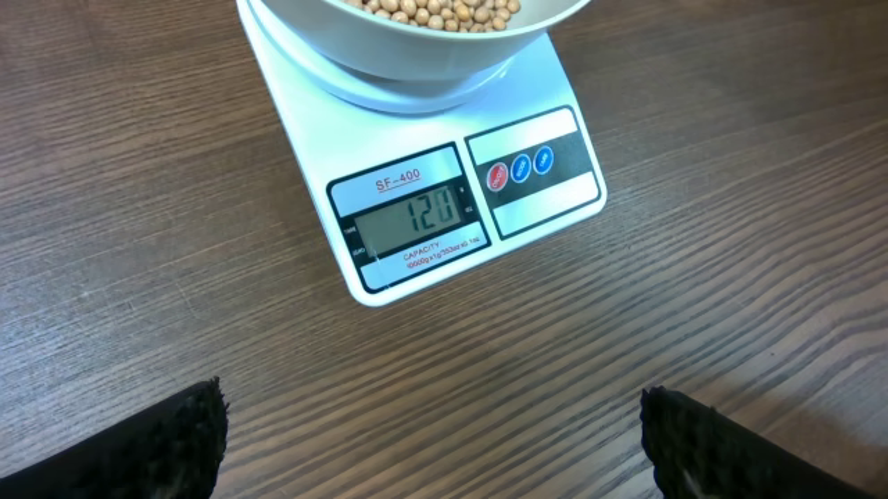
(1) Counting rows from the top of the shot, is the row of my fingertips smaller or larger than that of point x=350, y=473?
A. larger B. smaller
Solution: B. smaller
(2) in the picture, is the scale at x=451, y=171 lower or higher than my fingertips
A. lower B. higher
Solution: B. higher
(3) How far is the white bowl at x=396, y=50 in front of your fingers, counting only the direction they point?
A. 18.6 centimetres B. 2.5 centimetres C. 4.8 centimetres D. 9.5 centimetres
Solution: D. 9.5 centimetres
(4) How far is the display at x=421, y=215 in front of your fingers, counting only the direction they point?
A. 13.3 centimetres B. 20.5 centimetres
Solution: A. 13.3 centimetres
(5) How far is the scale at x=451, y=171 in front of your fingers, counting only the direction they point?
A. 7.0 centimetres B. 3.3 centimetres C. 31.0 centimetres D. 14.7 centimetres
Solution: D. 14.7 centimetres
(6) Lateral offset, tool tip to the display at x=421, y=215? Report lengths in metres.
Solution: Left: 0.011 metres.
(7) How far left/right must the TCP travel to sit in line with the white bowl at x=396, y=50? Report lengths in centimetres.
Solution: Left: 1.6 centimetres.
